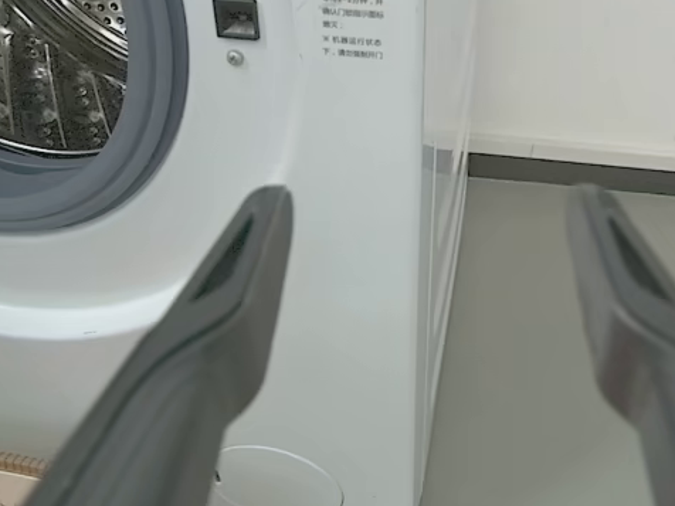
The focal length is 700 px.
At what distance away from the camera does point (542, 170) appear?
40.13 inches

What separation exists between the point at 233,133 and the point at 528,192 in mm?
712

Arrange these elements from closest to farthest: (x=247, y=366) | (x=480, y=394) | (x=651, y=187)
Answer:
(x=247, y=366) < (x=480, y=394) < (x=651, y=187)

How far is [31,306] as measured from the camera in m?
0.541

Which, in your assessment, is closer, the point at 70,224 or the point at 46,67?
the point at 70,224

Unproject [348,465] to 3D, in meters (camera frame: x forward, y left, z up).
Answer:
(0.559, -0.009, -0.160)

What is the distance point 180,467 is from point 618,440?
71.3 cm

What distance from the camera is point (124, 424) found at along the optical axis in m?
0.077

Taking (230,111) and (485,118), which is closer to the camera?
(230,111)

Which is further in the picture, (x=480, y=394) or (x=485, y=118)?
(x=485, y=118)

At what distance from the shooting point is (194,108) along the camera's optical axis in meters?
0.398

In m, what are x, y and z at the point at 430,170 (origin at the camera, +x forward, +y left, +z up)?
(0.407, -0.054, 0.049)

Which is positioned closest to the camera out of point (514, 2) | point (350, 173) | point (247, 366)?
point (247, 366)

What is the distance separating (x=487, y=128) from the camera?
3.268 feet

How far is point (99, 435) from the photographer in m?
0.076

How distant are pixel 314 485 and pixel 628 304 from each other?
1.731ft

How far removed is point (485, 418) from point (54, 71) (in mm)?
591

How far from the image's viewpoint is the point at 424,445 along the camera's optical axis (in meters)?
0.609

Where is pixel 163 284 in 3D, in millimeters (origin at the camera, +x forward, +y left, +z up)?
(496, 116, -19)

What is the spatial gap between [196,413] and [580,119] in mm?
963

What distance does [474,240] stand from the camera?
0.939 metres

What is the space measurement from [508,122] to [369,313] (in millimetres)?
630

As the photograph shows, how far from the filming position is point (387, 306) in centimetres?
43.5
